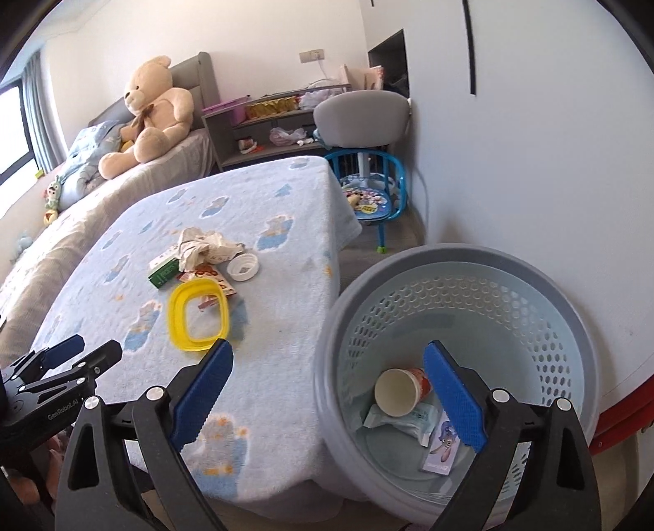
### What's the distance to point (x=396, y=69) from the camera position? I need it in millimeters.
1148

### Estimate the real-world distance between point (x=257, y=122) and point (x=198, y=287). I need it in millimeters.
1533

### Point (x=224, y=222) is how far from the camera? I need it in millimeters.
416

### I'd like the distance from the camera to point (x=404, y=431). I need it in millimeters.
310

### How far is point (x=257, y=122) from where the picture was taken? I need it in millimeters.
1405

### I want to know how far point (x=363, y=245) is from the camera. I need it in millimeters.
1032

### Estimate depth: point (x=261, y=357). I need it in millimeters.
213

